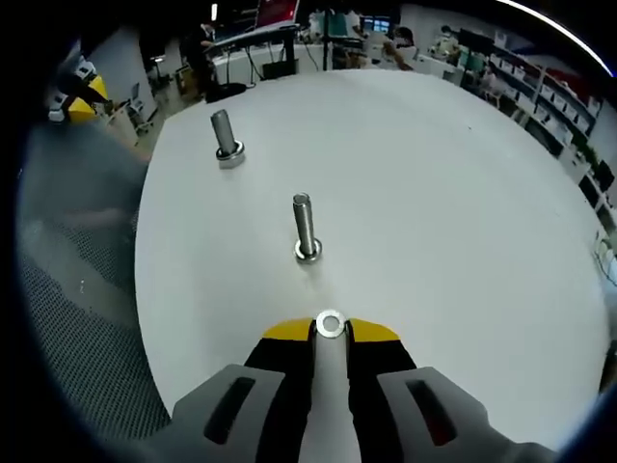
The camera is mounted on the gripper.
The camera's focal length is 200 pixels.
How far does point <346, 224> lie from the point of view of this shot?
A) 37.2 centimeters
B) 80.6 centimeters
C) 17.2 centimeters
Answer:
C
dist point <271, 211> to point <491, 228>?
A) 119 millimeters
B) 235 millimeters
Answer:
B
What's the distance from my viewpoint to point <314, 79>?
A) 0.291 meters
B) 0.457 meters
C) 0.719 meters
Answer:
B
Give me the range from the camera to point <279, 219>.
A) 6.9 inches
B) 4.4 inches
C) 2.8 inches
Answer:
A
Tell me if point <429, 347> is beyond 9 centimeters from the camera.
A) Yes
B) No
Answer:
A
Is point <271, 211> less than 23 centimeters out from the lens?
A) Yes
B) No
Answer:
A
